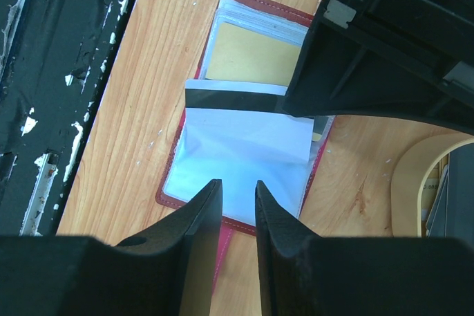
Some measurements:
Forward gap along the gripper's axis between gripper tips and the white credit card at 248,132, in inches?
About 2.3 inches
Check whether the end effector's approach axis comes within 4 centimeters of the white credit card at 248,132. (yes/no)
Yes
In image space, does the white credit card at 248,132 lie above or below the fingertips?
Above
